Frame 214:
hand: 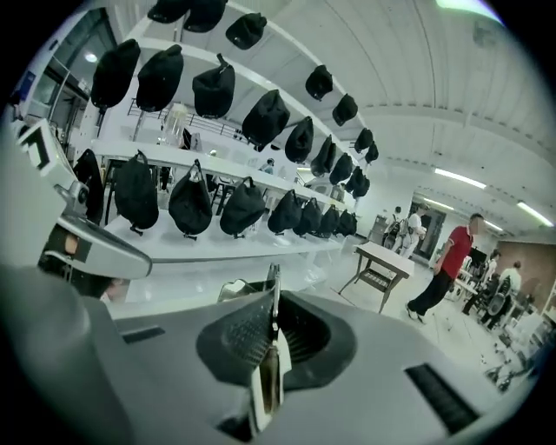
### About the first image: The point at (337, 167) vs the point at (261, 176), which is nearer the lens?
point at (261, 176)

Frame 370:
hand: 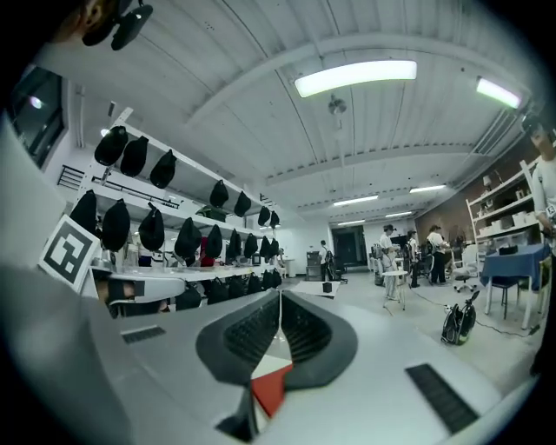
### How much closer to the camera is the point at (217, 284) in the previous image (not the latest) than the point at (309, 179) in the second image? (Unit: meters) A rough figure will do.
2.09

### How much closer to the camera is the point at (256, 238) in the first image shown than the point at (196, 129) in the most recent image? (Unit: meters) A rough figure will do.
0.62

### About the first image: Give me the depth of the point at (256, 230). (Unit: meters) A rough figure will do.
0.76

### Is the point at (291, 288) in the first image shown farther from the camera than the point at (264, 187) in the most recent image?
no

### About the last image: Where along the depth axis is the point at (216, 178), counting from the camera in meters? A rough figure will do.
1.09

